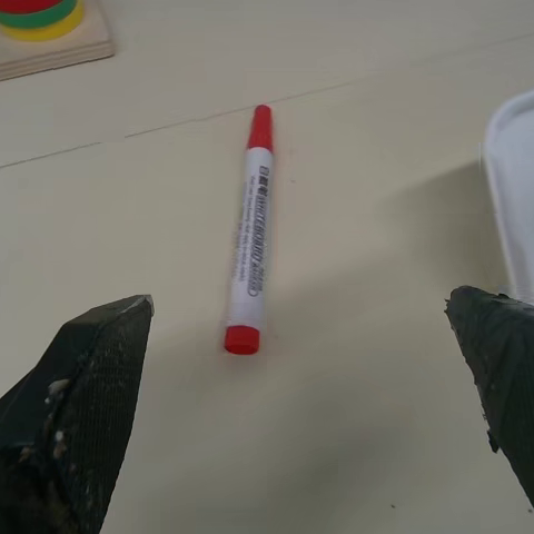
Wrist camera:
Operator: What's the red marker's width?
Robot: approx. 1.3 cm
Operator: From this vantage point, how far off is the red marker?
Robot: approx. 19.2 cm
